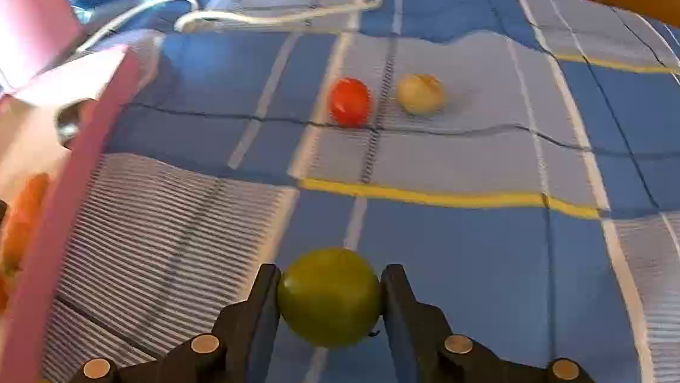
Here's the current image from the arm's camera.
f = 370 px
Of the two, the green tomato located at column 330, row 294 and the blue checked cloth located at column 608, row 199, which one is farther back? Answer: The blue checked cloth lies farther out.
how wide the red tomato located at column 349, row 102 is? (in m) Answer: Roughly 0.025 m.
